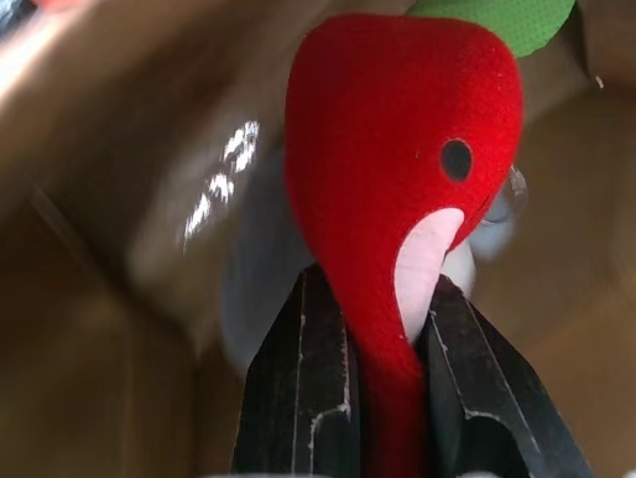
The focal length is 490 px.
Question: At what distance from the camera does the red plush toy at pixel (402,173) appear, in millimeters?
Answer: 71 millimeters

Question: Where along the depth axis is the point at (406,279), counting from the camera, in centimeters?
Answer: 7.0 centimeters

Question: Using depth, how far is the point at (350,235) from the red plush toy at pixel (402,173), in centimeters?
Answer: 1.2 centimeters

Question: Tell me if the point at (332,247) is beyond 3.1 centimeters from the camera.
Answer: Yes

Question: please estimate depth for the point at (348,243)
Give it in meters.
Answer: 0.071 meters

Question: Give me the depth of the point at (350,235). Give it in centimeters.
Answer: 7.1 centimeters

